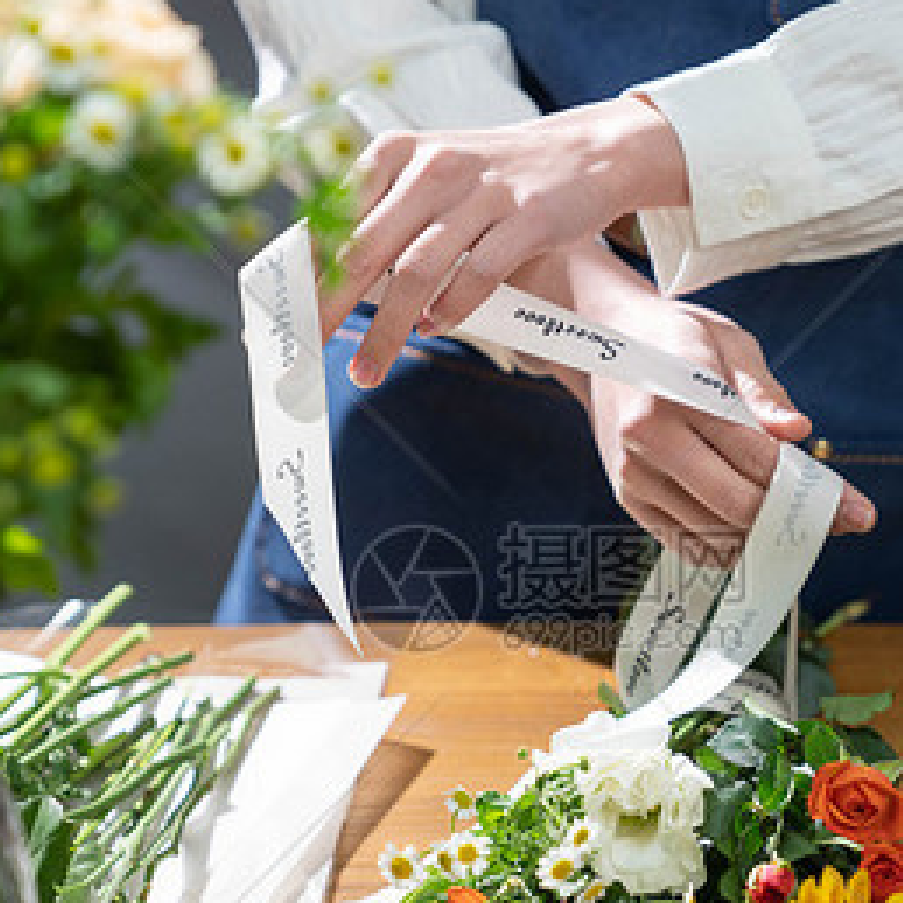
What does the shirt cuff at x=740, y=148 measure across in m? 0.08 meters
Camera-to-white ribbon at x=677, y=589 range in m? 1.37 meters
